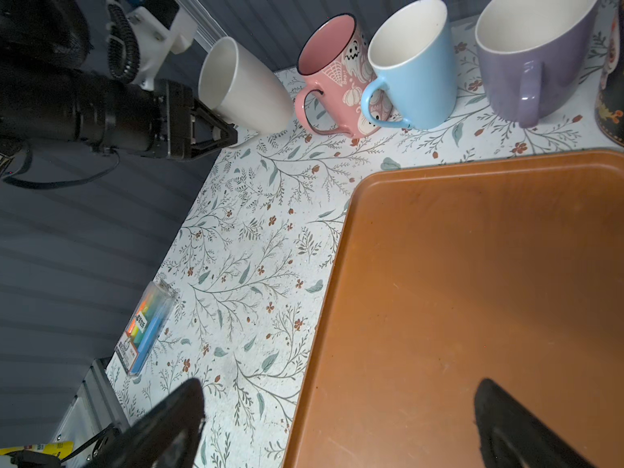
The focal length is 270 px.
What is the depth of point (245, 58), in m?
0.31
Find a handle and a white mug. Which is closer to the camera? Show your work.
Handle: at (528, 115), depth ≈ 22.9 cm
White mug: at (241, 90), depth ≈ 31.1 cm
Depths: 22.9 < 31.1
Closer: handle
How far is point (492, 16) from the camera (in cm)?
25.8
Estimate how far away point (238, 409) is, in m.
0.34
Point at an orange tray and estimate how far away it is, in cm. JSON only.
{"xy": [498, 274], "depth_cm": 24.3}
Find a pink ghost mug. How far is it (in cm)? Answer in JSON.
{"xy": [333, 65], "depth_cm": 30.8}
